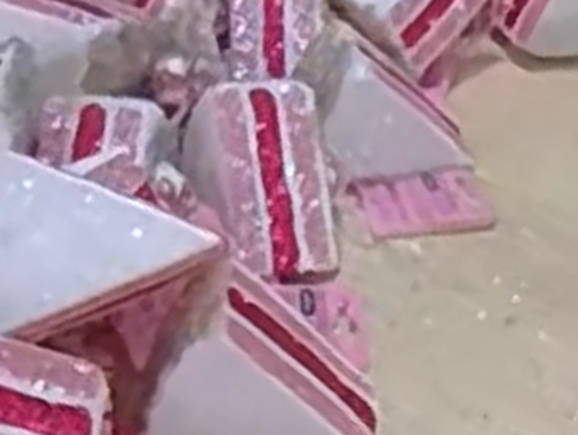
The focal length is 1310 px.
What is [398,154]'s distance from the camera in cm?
65.3

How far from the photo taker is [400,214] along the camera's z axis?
0.64m

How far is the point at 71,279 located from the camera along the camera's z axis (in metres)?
0.47

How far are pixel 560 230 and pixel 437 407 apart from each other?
0.484 feet

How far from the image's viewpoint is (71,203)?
467mm

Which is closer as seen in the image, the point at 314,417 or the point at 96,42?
the point at 314,417

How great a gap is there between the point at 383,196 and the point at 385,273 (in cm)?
5.7

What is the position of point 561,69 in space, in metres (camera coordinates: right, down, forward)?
(0.158, -0.085, 0.765)

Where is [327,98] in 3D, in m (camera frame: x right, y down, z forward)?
(0.019, -0.056, 0.629)

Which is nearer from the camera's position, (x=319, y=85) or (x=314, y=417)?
(x=314, y=417)

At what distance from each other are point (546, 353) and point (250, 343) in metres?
0.15

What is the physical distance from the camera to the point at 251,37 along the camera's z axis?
711 mm

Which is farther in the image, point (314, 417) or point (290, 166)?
point (290, 166)

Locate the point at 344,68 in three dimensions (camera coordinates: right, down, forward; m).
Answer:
(0.027, -0.071, 0.631)

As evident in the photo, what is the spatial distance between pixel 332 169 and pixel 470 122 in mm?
117

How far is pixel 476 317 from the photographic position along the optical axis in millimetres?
582

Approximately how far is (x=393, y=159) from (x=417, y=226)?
0.04 m

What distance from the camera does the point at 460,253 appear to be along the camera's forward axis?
2.026 feet

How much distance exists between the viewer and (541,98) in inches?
29.09

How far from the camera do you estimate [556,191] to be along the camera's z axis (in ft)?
2.18

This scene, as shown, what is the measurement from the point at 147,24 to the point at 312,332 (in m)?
0.19
